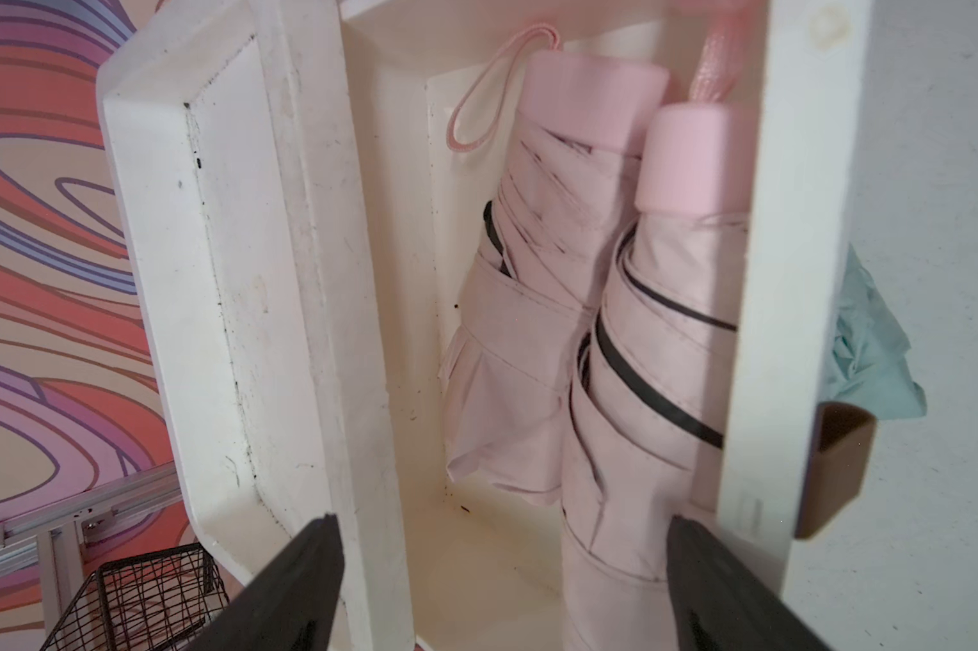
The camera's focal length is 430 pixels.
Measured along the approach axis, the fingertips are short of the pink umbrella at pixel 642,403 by 26 mm.
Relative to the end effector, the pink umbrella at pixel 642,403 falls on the right.
